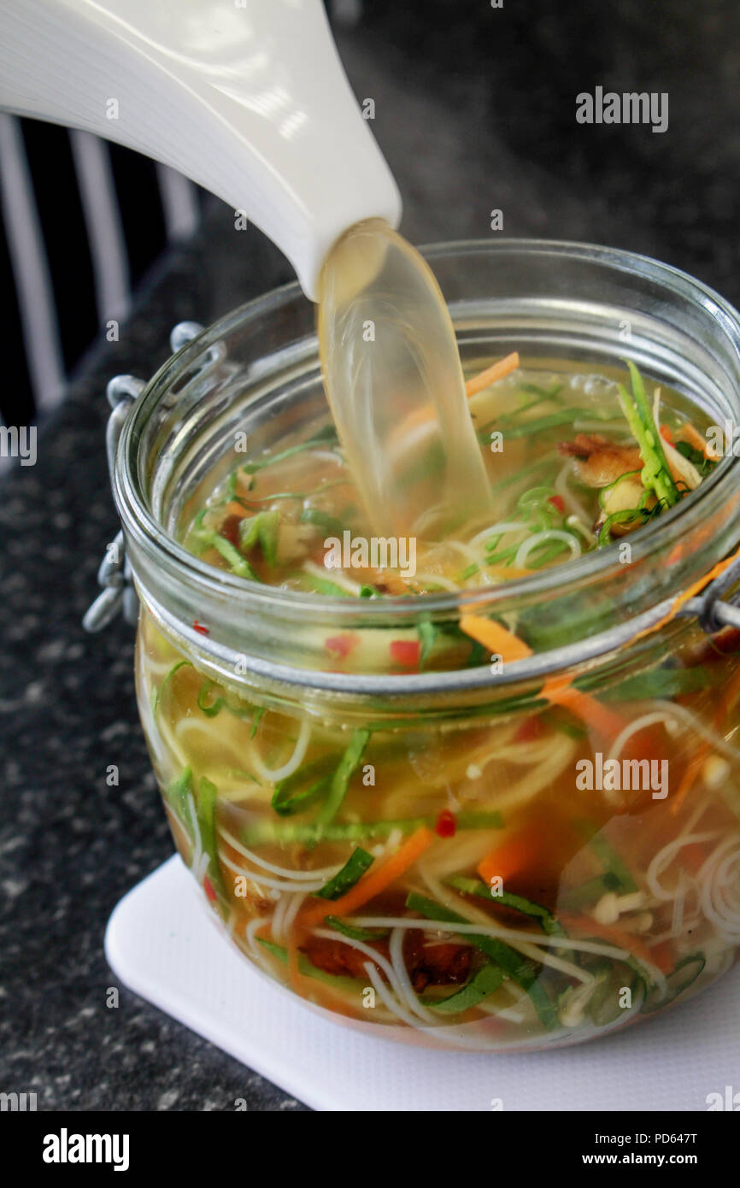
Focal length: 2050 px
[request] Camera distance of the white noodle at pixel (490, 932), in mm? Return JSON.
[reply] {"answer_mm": 357}
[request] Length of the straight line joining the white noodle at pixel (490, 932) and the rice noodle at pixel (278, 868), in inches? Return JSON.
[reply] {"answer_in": 1.6}
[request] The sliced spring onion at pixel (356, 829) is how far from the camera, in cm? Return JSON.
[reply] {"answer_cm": 35.4}
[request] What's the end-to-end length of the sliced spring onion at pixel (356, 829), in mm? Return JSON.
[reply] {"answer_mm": 45}
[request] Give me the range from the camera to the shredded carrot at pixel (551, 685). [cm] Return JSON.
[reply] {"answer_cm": 34.9}
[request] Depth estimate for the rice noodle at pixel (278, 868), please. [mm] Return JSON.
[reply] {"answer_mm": 367}
